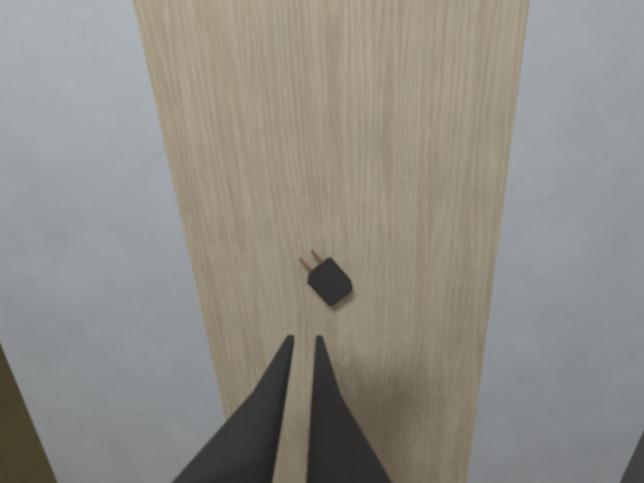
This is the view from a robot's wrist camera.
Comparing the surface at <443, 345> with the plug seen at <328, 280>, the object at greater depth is the surface at <443, 345>.
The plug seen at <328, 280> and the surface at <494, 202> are fifteen centimetres apart.
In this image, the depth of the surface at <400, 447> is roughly thirty centimetres.
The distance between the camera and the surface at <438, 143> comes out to twenty-one centimetres.
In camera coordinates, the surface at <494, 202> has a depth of twenty-two centimetres.
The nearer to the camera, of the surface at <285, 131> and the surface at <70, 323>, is the surface at <285, 131>.
